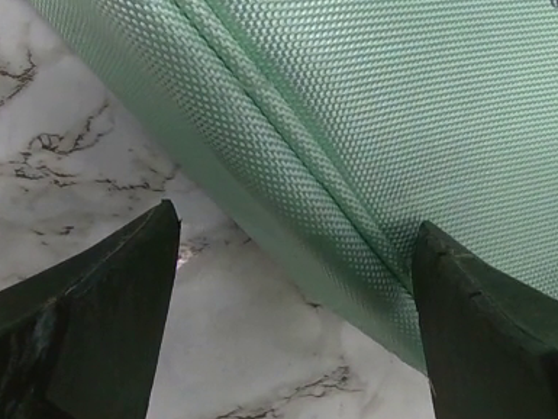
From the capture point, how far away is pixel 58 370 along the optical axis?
0.300 ft

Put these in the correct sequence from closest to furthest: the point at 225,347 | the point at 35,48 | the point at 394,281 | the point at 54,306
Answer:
the point at 54,306 → the point at 394,281 → the point at 35,48 → the point at 225,347

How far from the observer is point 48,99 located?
0.18 meters

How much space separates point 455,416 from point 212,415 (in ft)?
0.47

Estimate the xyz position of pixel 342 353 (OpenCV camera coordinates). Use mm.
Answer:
(28, 63, 254)

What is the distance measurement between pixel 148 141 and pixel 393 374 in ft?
0.53

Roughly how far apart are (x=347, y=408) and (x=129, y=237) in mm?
167

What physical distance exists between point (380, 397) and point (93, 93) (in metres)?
0.19

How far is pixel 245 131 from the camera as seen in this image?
121 millimetres

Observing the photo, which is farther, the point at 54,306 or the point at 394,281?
the point at 394,281

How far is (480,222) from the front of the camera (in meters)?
0.15

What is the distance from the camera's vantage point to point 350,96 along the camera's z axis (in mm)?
127

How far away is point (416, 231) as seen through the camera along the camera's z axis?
0.14 m

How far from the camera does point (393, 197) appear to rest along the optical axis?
139 millimetres

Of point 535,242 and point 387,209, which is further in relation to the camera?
point 535,242

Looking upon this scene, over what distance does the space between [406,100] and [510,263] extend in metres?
0.06

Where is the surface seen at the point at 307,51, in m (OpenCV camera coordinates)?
(0.006, -0.034, 0.120)

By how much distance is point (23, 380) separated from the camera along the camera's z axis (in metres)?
0.08

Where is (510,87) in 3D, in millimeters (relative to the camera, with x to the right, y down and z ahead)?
(62, -32, 145)

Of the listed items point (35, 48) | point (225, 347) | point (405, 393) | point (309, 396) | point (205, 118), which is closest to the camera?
point (205, 118)

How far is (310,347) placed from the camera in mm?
245

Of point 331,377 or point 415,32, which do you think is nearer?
point 415,32

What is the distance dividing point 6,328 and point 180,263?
130 millimetres
